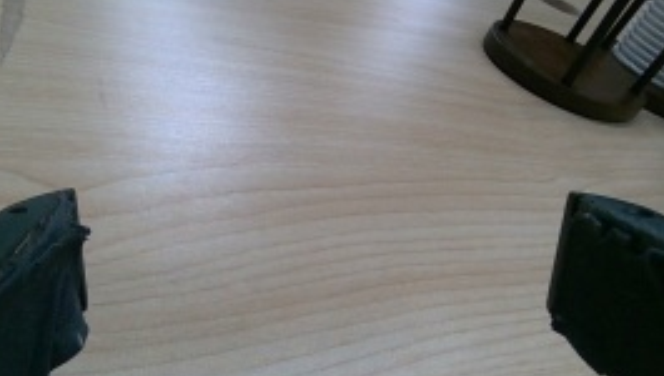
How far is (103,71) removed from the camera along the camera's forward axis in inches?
8.06

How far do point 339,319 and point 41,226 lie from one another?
9.7 centimetres

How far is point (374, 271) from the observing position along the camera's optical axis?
0.176 metres

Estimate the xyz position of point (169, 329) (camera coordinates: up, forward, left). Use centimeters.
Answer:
(-3.6, 13.1, 4.1)

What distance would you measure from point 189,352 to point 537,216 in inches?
6.50

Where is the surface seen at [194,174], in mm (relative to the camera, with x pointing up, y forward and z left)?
(5, 179, 47)

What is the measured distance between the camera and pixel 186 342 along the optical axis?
5.15 inches

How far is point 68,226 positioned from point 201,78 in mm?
154

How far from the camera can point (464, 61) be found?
0.351 metres

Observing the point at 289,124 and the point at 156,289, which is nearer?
the point at 156,289

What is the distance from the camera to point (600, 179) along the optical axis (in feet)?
0.949

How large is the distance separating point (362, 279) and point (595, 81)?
269mm

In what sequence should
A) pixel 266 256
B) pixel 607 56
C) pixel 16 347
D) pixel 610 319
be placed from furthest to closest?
pixel 607 56, pixel 266 256, pixel 610 319, pixel 16 347

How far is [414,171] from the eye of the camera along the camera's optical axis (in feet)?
0.758

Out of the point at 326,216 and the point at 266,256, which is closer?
the point at 266,256

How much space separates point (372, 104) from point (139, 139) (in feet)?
0.392

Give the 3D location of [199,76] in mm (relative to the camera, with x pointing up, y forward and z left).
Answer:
(47, 227, 57)

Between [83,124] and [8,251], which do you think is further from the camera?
[83,124]

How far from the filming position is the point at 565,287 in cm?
9.8

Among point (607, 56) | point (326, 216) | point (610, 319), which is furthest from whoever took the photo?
point (607, 56)

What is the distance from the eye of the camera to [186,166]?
18.0 cm

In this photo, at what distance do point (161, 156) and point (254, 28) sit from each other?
12.5 cm

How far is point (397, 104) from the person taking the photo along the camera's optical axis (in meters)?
0.272
